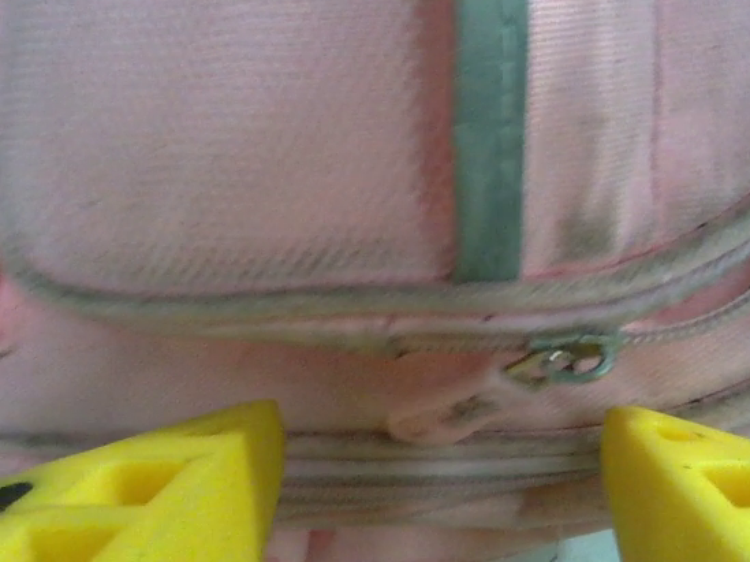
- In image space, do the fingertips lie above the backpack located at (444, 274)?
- no
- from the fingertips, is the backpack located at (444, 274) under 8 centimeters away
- yes
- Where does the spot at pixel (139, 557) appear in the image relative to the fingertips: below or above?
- below
